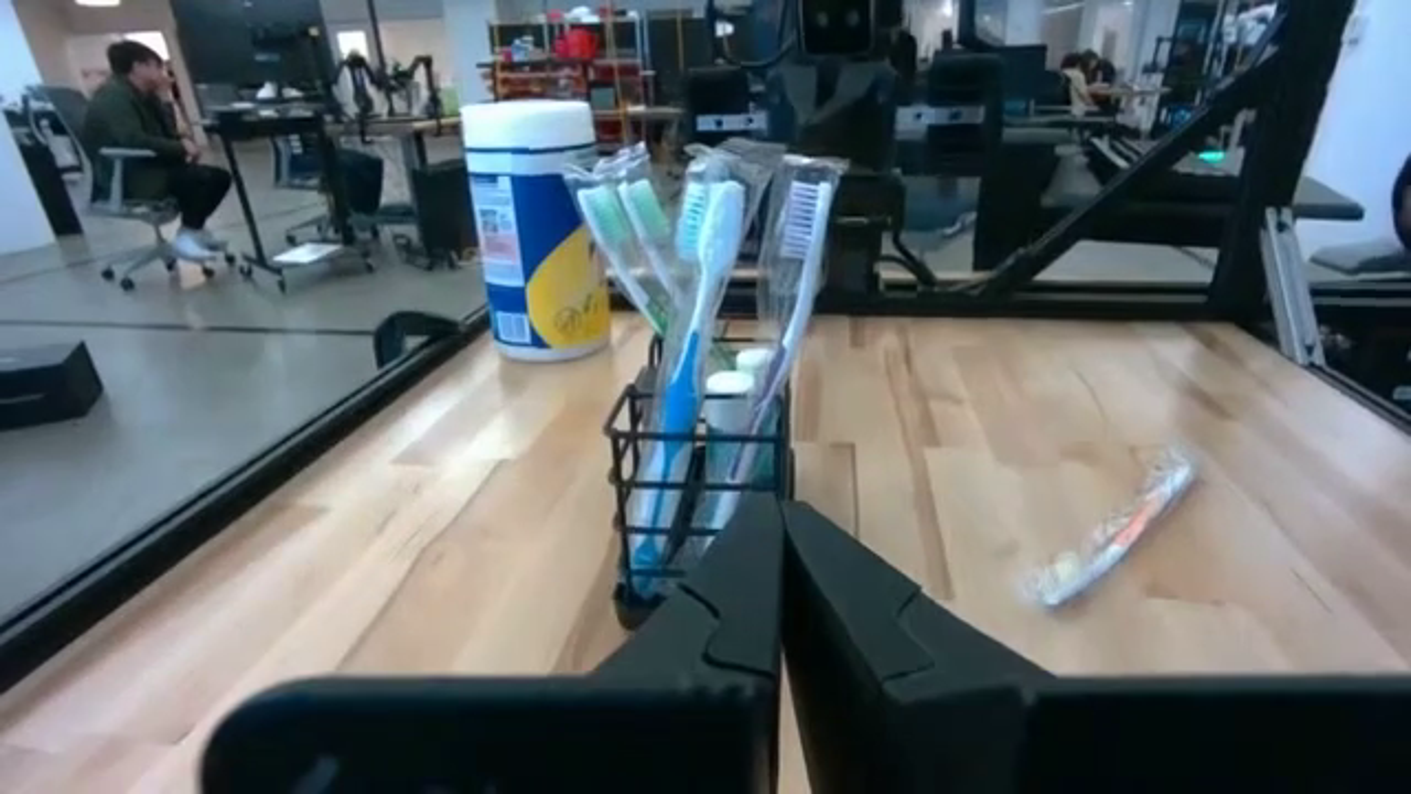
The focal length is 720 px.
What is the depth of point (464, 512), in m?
0.463
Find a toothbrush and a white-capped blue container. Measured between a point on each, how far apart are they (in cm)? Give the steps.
Toothbrush: pixel (713, 212), depth ~ 28.1 cm
White-capped blue container: pixel (525, 135), depth ~ 60.2 cm
Gap in the image plane ~ 22.0 cm
Depth gap = 60.2 - 28.1 = 32.1 cm
Straight-line distance = sqrt(gap in the image plane**2 + depth gap**2) = sqrt(22.0**2 + 32.1**2) = 38.9 cm
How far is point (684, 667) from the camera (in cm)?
5.9
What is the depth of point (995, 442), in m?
0.529
